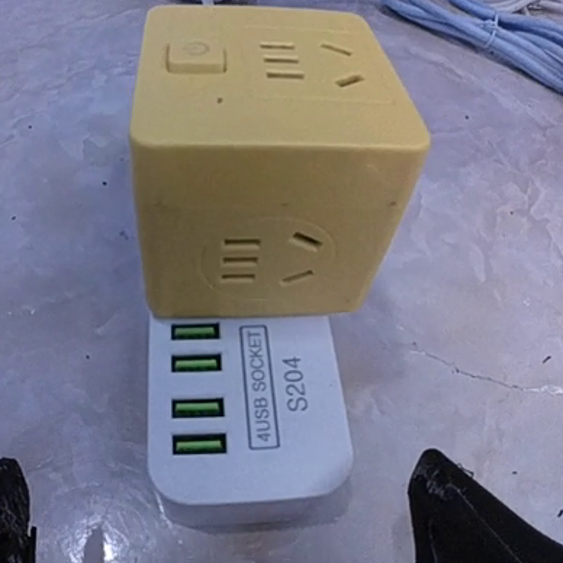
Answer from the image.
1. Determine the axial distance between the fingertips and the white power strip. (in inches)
0.7 in.
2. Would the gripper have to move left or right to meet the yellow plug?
Right.
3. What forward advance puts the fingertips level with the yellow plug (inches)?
1.0 in.
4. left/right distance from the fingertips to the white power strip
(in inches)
Right by 0.3 in.
